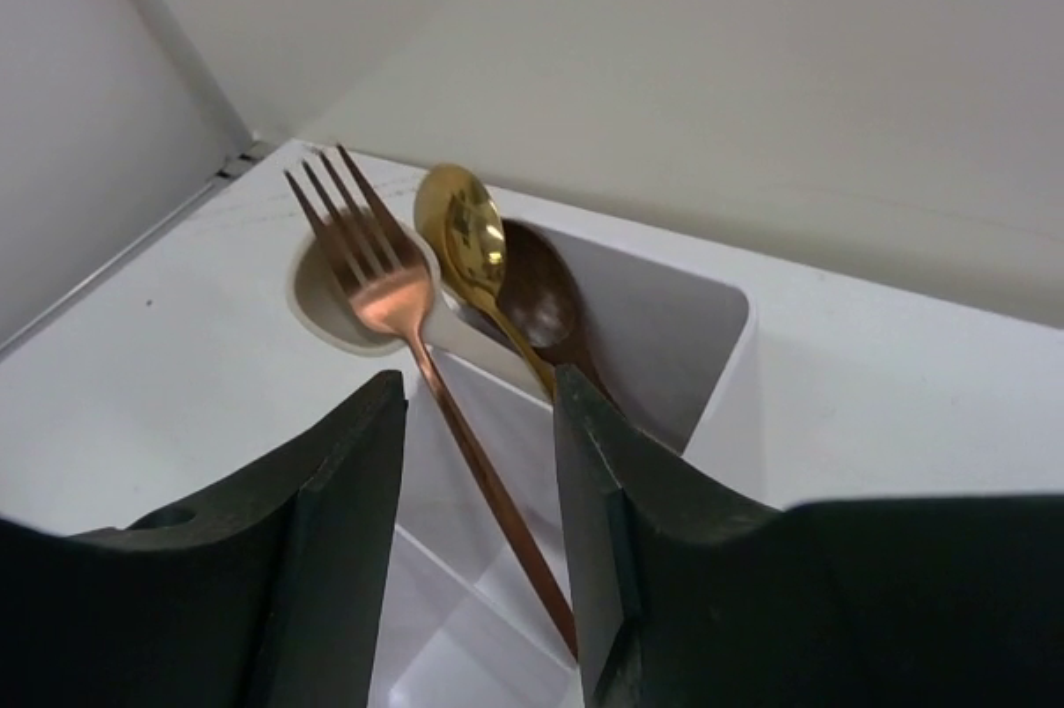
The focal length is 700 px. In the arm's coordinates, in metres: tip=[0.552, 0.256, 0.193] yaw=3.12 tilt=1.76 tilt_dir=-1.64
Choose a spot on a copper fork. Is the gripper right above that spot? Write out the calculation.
Copper fork: at (377, 279)
Where the gripper would land: (617, 684)
Error right in the image ≈ -0.039 m
Error up in the image ≈ 0.068 m
Image right, in the arm's axes = (cos(yaw), sin(yaw)) = (cos(3.12), sin(3.12)) = (-1.000, 0.022)
Image up, in the arm's axes = (-sin(yaw), cos(yaw)) = (-0.022, -1.000)
Move = error right × image right + error up × image up = -0.039 × (-1.000, 0.022) + 0.068 × (-0.022, -1.000) = (0.038, -0.069) m
Goal = tip + move = (0.552, 0.256) + (0.038, -0.069) = (0.590, 0.187) m
Length of the move = √(0.038² + (-0.069)²) = 0.079 m
Lined up (within 0.02 m)? 0.079 ≥ 0.02, so no
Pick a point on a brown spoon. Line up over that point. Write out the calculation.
Brown spoon: at (539, 298)
Where the gripper would land: (617, 684)
Error right in the image ≈ 0.006 m (as if seen from straight overhead; perspective puts the point's pixel left of the landing spot)
Error up in the image ≈ 0.071 m
Image right, in the arm's axes = (cos(yaw), sin(yaw)) = (cos(3.12), sin(3.12)) = (-1.000, 0.022)
Image up, in the arm's axes = (-sin(yaw), cos(yaw)) = (-0.022, -1.000)
Move = error right × image right + error up × image up = 0.006 × (-1.000, 0.022) + 0.071 × (-0.022, -1.000) = (-0.008, -0.071) m
Goal = tip + move = (0.552, 0.256) + (-0.008, -0.071) = (0.544, 0.185) m
Length of the move = √((-0.008)² + (-0.071)²) = 0.071 m
Lined up before moving (within 0.02 m)? 0.071 ≥ 0.02, so no
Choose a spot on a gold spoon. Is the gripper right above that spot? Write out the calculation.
Gold spoon: at (460, 235)
Where the gripper would land: (617, 684)
Error right in the image ≈ -0.013 m
Error up in the image ≈ 0.081 m
Image right, in the arm's axes = (cos(yaw), sin(yaw)) = (cos(3.12), sin(3.12)) = (-1.000, 0.022)
Image up, in the arm's axes = (-sin(yaw), cos(yaw)) = (-0.022, -1.000)
Move = error right × image right + error up × image up = -0.013 × (-1.000, 0.022) + 0.081 × (-0.022, -1.000) = (0.011, -0.081) m
Goal = tip + move = (0.552, 0.256) + (0.011, -0.081) = (0.563, 0.175) m
Length of the move = √(0.011² + (-0.081)²) = 0.082 m
Lined up (within 0.02 m)? 0.082 ≥ 0.02, so no
